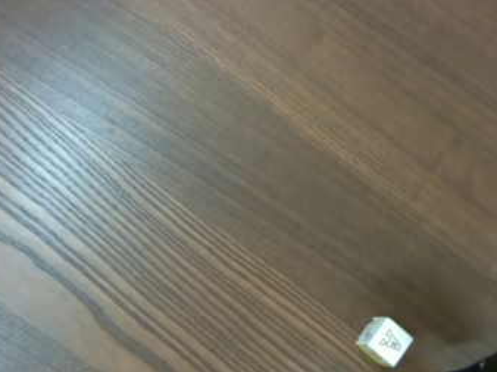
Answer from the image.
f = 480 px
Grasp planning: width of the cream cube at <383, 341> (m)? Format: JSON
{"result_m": 0.036}
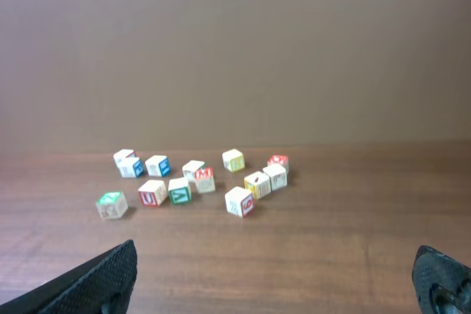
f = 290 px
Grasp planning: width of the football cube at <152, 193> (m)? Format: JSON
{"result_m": 0.042}
